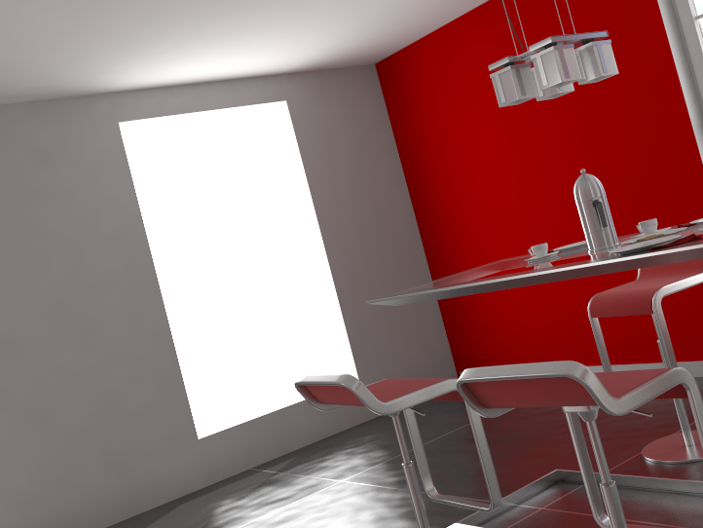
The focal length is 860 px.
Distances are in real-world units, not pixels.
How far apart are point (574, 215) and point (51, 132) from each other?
10.9ft

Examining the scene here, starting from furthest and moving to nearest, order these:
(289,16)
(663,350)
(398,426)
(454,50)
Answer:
(454,50)
(289,16)
(663,350)
(398,426)

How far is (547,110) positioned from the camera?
552 cm

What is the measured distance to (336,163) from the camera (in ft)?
21.2

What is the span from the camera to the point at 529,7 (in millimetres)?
5445

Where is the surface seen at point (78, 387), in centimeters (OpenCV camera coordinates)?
(-163, 73, 518)

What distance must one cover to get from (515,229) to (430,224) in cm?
87

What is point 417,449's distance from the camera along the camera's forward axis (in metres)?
3.14

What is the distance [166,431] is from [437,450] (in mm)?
1718

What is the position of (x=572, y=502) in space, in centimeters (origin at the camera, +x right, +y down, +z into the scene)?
(90, 97, 358)

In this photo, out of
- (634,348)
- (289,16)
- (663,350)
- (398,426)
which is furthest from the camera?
(634,348)

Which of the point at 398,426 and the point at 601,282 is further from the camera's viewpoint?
the point at 601,282

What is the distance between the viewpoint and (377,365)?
21.0 feet

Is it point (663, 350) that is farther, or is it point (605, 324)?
point (605, 324)

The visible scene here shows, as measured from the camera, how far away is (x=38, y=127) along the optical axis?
5.24 meters

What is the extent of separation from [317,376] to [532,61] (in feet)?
4.48

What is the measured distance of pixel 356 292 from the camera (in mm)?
6391

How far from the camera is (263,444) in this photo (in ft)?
19.1

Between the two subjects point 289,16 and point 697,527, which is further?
point 289,16

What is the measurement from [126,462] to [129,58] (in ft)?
7.91

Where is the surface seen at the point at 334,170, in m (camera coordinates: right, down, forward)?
(-0.13, -0.70, 6.43)

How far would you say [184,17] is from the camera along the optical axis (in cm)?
439

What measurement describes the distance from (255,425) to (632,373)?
3935mm
